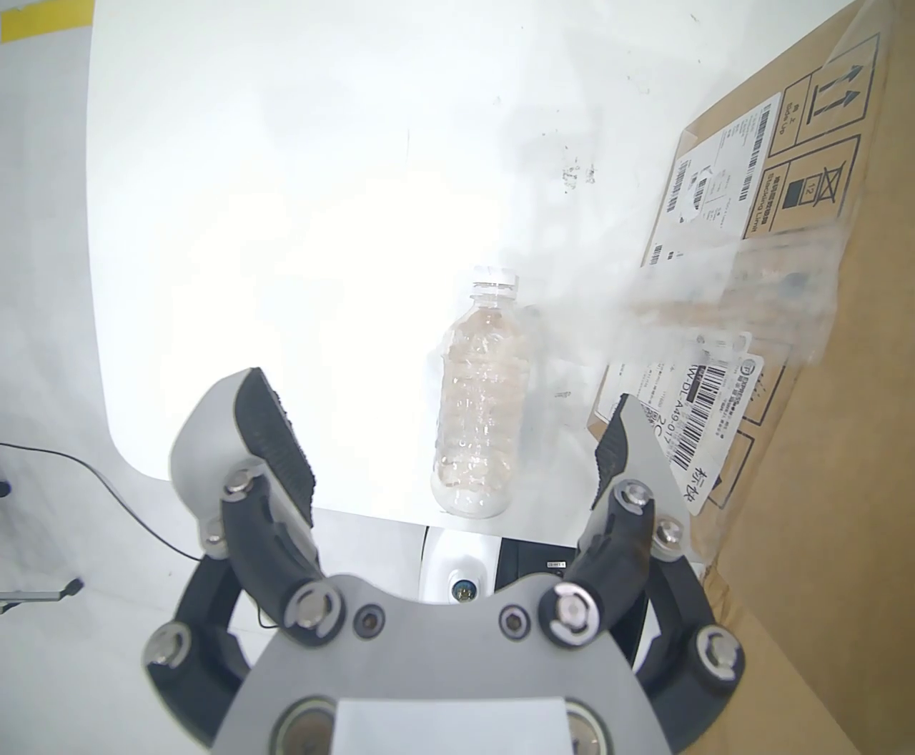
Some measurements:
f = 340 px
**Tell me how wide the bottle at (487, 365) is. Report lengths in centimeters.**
6.0 centimeters

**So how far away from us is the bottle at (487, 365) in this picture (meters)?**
0.229 meters

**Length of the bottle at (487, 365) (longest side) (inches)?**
7.6 inches

